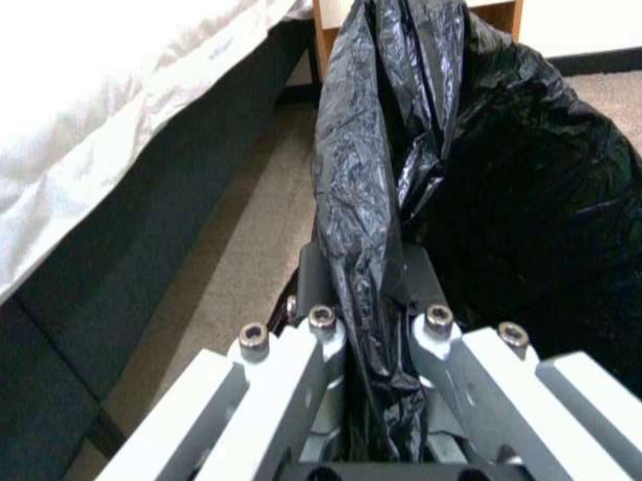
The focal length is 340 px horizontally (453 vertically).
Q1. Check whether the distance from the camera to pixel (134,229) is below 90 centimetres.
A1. Yes

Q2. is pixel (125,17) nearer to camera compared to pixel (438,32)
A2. No

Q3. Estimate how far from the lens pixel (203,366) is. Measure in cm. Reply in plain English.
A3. It's 8.2 centimetres away.

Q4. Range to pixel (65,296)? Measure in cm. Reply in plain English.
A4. About 31.5 centimetres from the camera.

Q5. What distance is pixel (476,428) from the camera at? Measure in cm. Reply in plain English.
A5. Its depth is about 7.9 centimetres.

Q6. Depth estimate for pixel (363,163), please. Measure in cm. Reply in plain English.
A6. Approximately 10.7 centimetres.

